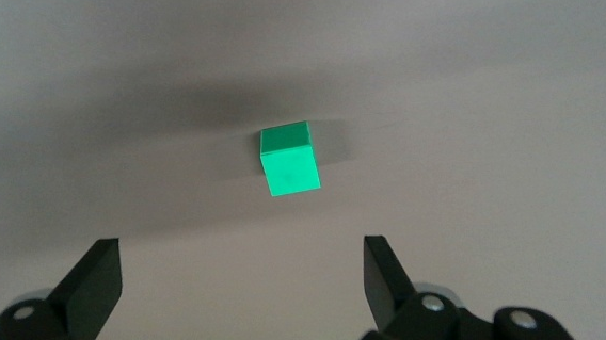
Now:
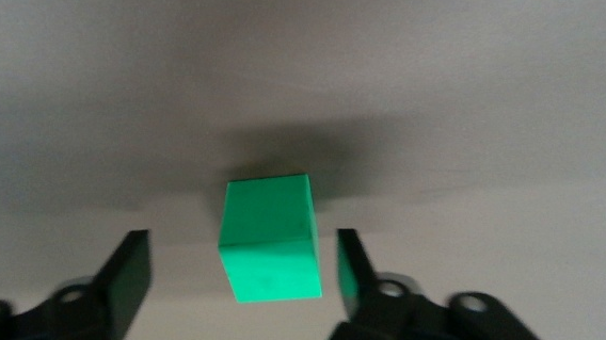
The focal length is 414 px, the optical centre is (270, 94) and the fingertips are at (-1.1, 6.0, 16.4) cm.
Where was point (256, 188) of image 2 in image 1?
[278, 129]
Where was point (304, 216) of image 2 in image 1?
[307, 138]
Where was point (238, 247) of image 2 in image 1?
[272, 152]
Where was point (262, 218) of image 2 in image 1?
[283, 141]
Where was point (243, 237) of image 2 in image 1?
[274, 149]
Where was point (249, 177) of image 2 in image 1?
[273, 126]
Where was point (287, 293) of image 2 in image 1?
[300, 185]
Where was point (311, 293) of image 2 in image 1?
[314, 185]
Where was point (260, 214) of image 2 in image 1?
[282, 140]
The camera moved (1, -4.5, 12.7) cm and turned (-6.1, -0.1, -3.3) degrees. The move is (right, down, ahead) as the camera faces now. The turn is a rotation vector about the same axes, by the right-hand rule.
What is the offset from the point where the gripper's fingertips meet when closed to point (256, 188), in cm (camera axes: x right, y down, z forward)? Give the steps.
In image 1: (278, 129)
Lens distortion: small
Without the rotation = (278, 129) rotated by (6.1, 0.1, 3.3) degrees = (278, 85)
Shift in y = 85 - 188 = -103 px
Pixels from centre = 85 - 94 = -9 px
Depth = (focal length * move down - pixels from centre * move ahead) / shift = (414 * (-4.5) - (-9) * 12.7) / (-103) = (-1863 - (-114.3)) / (-103) = -1748.7 / (-103) = 17.0 cm
Right of the camera = (x - centre x) * depth / focal length = (256 - 270) * 17.0 / 414 = -0.6 cm
Down from the camera = (y - centre y) * depth / focal length = (188 - 94) * 17.0 / 414 = 3.9 cm
From the fingertips = (right, down, depth) - fingertips = (-0.6, 3.9, 17.0) - (-1.1, 6.0, 16.4) = (0.5, -2.1, 0.6) cm
If I closed now, would that point be between the fingertips? no
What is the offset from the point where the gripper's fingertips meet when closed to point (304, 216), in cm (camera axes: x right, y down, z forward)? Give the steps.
In image 1: (307, 138)
Lens distortion: small
Without the rotation = (307, 138) rotated by (6.1, 0.1, 3.3) degrees = (306, 96)
Shift in y = 96 - 216 = -120 px
Pixels from centre = 96 - 94 = 2 px
Depth = (focal length * move down - pixels from centre * move ahead) / shift = (414 * (-4.5) - 2 * 12.7) / (-120) = (-1863 - 25.4) / (-120) = -1888.4 / (-120) = 15.7 cm
Right of the camera = (x - centre x) * depth / focal length = (304 - 270) * 15.7 / 414 = 1.3 cm
Down from the camera = (y - centre y) * depth / focal length = (216 - 94) * 15.7 / 414 = 4.6 cm
From the fingertips = (right, down, depth) - fingertips = (1.3, 4.6, 15.7) - (-1.1, 6.0, 16.4) = (2.4, -1.4, -0.7) cm
If I closed now, would that point be between the fingertips? maybe
